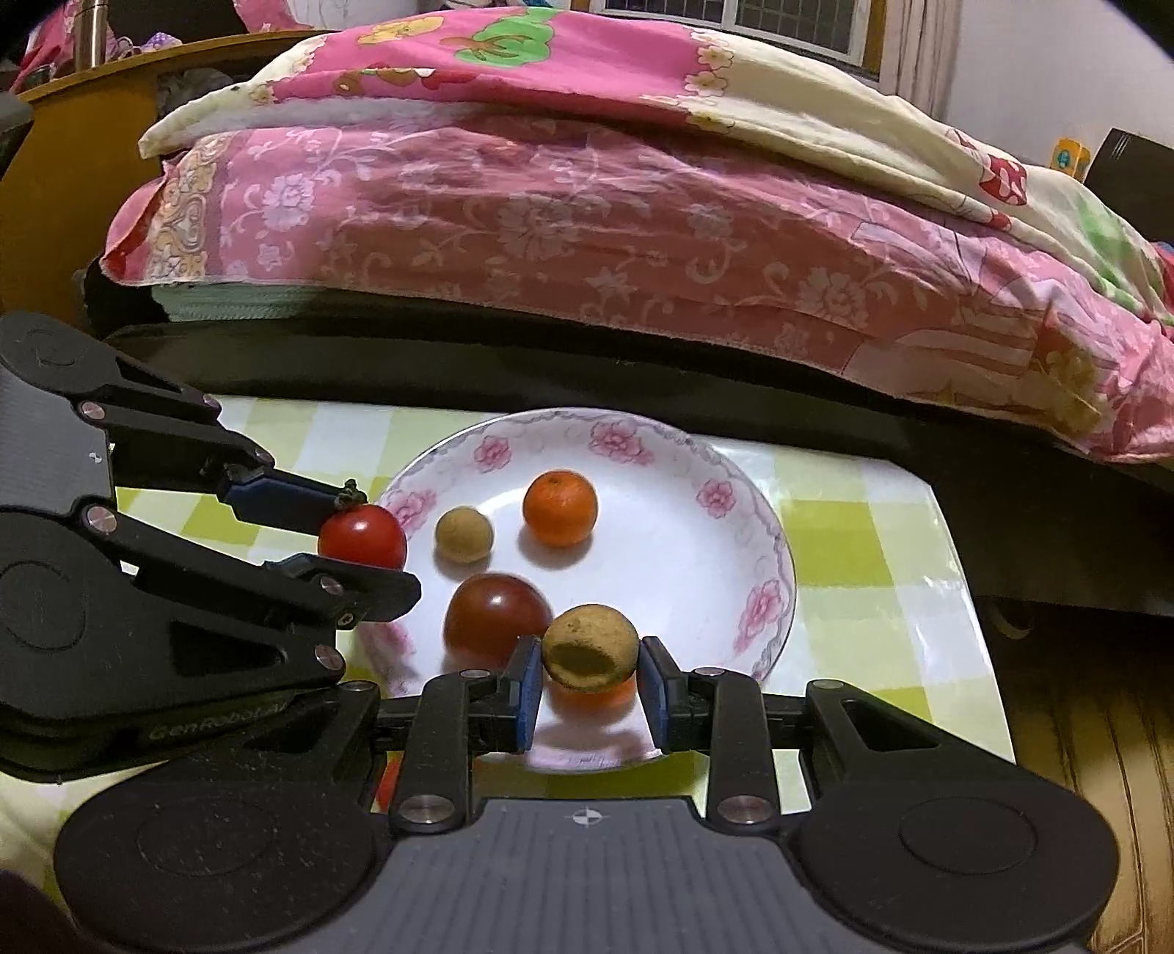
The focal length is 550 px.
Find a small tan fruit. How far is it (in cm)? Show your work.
Position in the image: (593, 643)
Edge pixels: (590, 605), (590, 692)
Apparent span = 692 - 605 = 87 px
True span: about 2.4 cm
Depth = focal length * true span / apparent span = 550 * 2.4 / 87 = 15.2 cm
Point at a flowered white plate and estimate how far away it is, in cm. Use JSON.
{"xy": [687, 551], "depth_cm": 25.0}
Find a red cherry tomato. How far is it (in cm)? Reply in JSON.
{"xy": [360, 534], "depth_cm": 16.0}
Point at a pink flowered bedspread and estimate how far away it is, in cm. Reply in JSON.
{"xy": [695, 236], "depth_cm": 25.1}
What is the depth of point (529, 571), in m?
0.24
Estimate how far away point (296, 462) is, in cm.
28.8
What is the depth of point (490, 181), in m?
0.25
